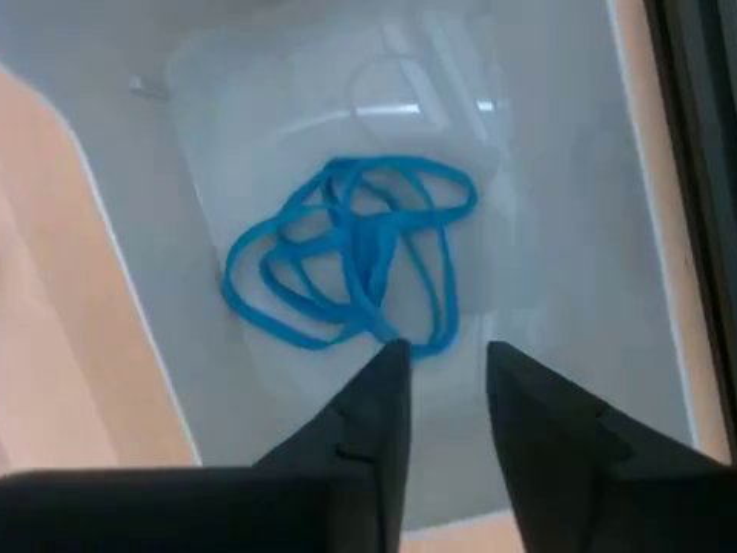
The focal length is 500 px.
how far away is the spot at pixel (688, 51) from the camera in this shot About 0.162 m.
Work out how far the spot at pixel (220, 149) is from the camera's viewpoint. About 0.191 m.
Let me know the depth of the spot at pixel (188, 275). About 0.175 m.
The spot at pixel (88, 476) or the spot at pixel (241, 33): which one is nearer the camera? The spot at pixel (88, 476).
Quick sanity check: the spot at pixel (621, 519) more than 0.04 m out from the camera? Yep.
